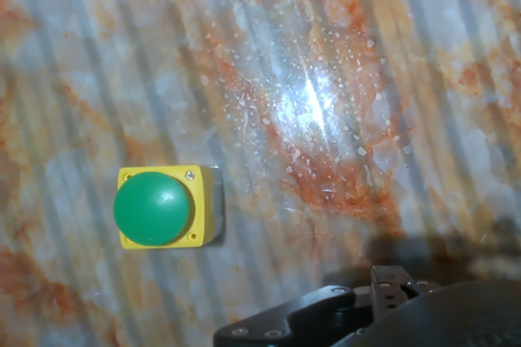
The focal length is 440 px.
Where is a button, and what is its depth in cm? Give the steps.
Pixel: (150, 203)
Edges: (114, 209), (188, 209)
Span in the image = 188 - 114 = 74 px
Physical span: about 5.9 cm
Distance from the camera = focal length * physical span / span in the image = 440 * 5.9 / 74 = 35.1 cm
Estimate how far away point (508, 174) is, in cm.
42.6
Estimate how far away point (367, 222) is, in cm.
43.2
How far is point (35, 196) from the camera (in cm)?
44.7
